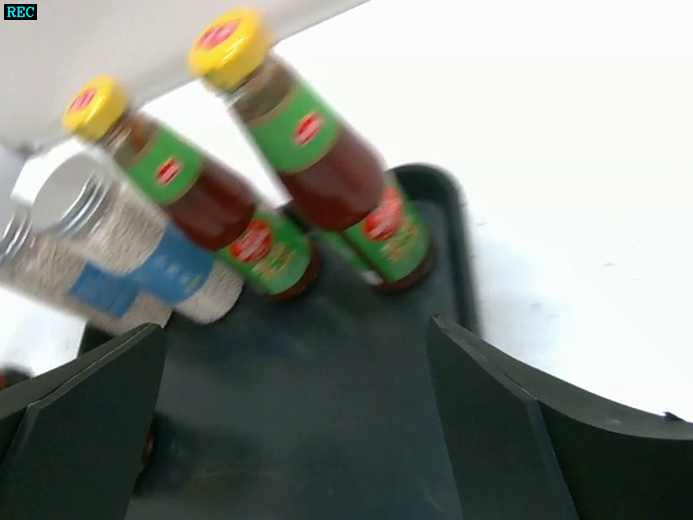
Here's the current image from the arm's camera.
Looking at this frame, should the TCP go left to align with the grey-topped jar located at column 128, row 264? Yes
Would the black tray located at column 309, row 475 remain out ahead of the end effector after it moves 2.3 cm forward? No
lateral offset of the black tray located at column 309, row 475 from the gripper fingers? Right 0.4 cm
